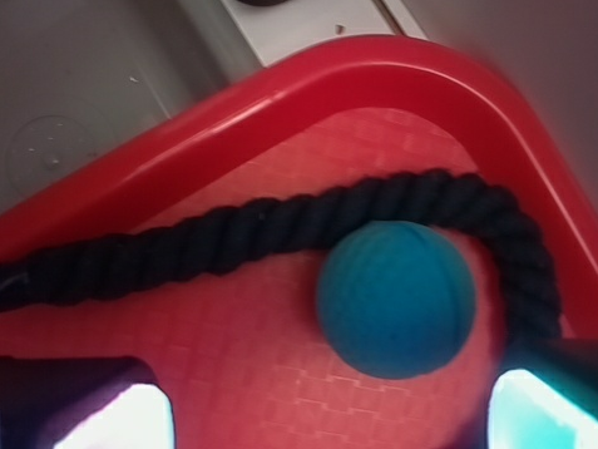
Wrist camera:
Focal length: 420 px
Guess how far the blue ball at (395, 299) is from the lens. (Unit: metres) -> 0.099 m
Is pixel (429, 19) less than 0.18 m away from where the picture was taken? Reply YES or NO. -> YES
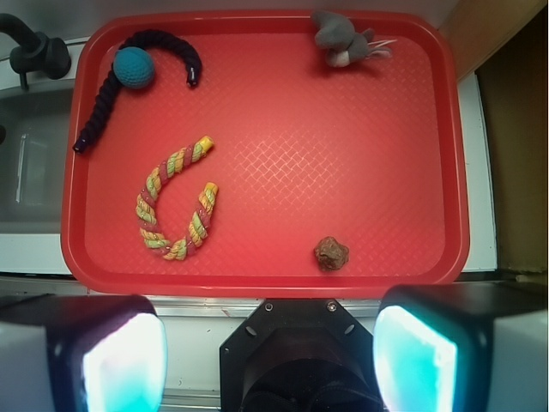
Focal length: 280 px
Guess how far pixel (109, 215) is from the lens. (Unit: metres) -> 0.299 m
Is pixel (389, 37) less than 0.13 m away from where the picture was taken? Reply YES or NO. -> NO
